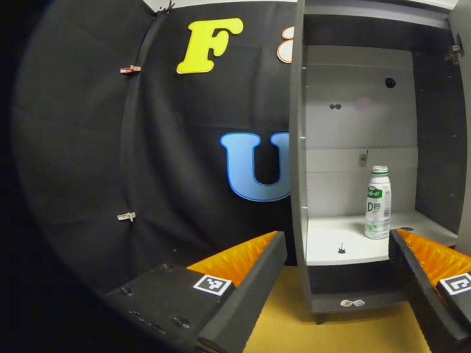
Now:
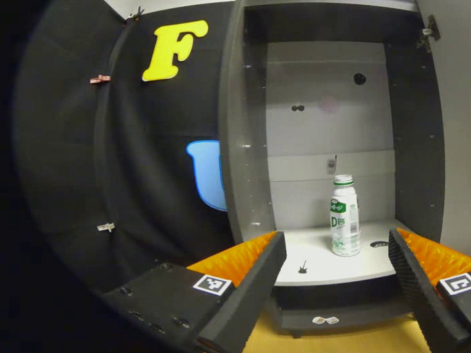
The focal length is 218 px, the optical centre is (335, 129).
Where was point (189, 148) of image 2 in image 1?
[224, 139]
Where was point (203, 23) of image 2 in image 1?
[238, 21]
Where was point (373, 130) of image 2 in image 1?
[400, 129]
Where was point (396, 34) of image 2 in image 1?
[421, 44]
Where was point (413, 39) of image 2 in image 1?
[441, 52]
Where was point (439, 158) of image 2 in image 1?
[460, 153]
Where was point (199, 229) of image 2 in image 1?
[225, 219]
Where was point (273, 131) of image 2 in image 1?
[312, 126]
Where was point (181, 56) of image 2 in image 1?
[217, 51]
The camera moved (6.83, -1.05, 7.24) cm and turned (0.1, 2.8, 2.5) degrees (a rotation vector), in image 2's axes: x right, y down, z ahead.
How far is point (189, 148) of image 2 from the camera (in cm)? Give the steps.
In image 1: (224, 139)
Lens distortion: too large to triangulate
Depth ≈ 67.7 cm
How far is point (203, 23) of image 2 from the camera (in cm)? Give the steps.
In image 1: (238, 21)
Lens distortion: too large to triangulate
Depth ≈ 74.0 cm
